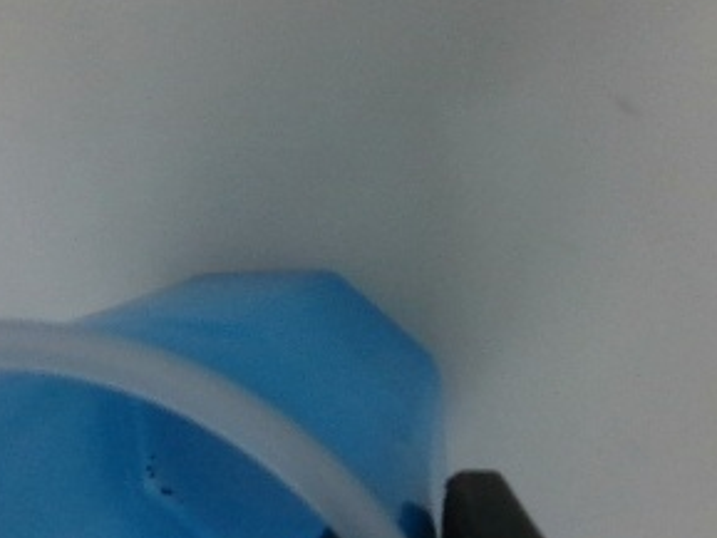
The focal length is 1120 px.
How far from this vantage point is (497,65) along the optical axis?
155 millimetres

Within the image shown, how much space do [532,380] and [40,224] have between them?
0.07 metres

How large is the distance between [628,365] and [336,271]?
4.5 cm

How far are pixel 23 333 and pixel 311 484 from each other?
51 millimetres

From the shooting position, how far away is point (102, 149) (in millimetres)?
159

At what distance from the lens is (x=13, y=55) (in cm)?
15.7

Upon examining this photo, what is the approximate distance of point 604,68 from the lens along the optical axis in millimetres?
155

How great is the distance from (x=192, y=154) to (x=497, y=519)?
3.02 inches

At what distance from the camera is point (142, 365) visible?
0.15 metres

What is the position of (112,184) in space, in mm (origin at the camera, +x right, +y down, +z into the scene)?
(-35, -12, 160)

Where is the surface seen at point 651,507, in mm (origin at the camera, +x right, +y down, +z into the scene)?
(43, 35, 167)

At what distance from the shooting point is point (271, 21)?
15.5cm

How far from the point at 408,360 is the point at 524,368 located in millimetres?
17

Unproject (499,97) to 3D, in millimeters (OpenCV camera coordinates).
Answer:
(20, -24, 156)

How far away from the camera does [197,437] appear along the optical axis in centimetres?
16.4

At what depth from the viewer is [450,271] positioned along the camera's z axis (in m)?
0.16

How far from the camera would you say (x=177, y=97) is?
0.516ft

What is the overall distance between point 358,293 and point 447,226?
16 millimetres
